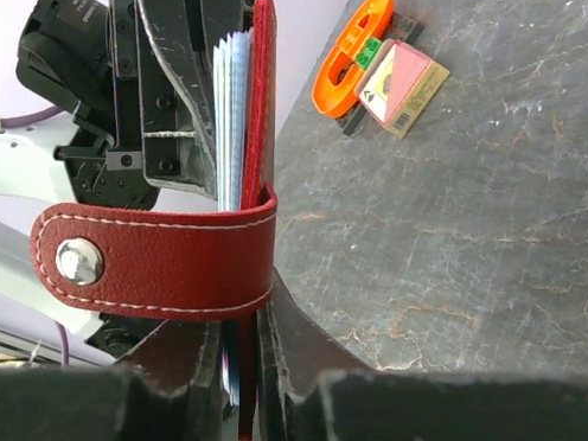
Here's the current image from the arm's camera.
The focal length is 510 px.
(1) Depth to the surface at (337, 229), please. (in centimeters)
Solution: 47.6
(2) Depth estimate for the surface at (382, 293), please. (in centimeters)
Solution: 37.5
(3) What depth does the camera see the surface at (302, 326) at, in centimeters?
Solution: 9.7
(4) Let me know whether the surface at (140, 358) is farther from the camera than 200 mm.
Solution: Nope.
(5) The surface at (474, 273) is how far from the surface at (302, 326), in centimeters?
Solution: 23.3
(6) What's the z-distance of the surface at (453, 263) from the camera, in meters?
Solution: 0.326
